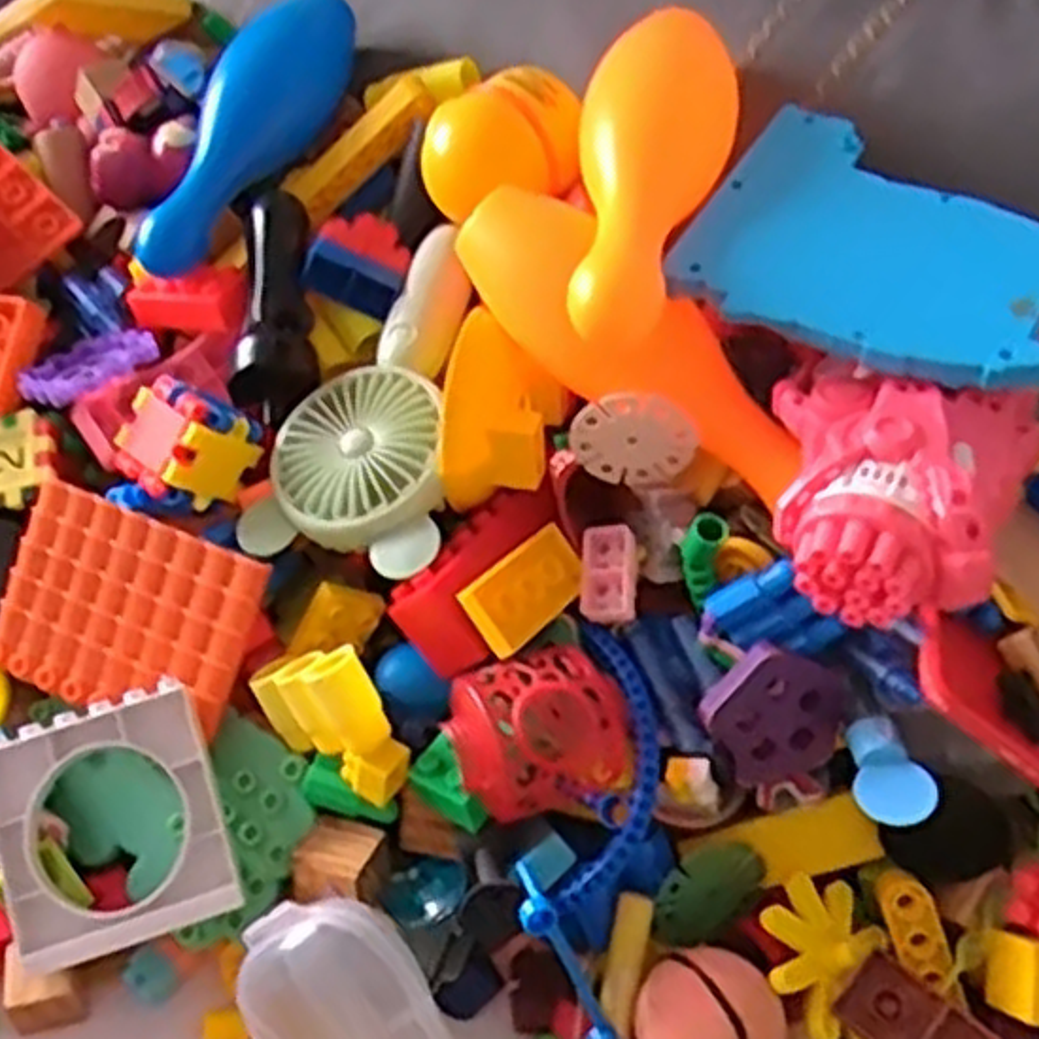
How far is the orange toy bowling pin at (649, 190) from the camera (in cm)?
50.1
